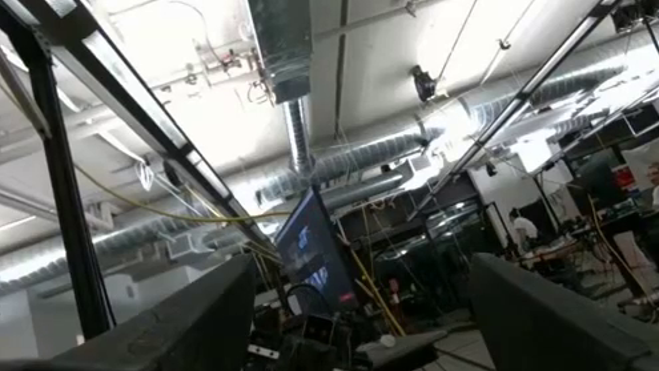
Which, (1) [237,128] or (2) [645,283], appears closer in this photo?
(1) [237,128]

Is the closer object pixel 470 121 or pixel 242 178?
pixel 242 178

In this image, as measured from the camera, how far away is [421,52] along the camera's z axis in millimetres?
3793

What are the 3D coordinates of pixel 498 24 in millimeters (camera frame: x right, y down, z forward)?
(1487, -1414, 3798)

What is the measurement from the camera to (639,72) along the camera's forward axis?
4680mm

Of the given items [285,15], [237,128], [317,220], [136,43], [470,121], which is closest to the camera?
[317,220]

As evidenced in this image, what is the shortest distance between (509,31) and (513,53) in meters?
0.429

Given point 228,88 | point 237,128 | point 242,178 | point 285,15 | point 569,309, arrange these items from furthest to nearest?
1. point 242,178
2. point 237,128
3. point 228,88
4. point 285,15
5. point 569,309

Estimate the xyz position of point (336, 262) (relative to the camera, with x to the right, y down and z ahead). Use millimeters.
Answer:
(19, 223, 1237)

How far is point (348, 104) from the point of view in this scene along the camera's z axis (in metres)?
4.143

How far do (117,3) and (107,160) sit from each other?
160.2 centimetres

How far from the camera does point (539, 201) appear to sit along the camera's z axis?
17.324ft

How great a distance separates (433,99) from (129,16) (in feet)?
10.509

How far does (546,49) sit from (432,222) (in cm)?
229.7

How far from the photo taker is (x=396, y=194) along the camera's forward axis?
17.930ft

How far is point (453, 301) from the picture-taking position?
5.001 metres

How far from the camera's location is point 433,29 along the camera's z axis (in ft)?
11.665

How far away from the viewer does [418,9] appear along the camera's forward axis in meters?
3.254

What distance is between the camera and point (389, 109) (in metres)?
4.559

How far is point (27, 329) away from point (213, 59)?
3134 millimetres

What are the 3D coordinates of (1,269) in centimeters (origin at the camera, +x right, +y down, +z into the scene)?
(-292.8, 75.0, 378.7)

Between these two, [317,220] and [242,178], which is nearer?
[317,220]

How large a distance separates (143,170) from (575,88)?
14.360 feet
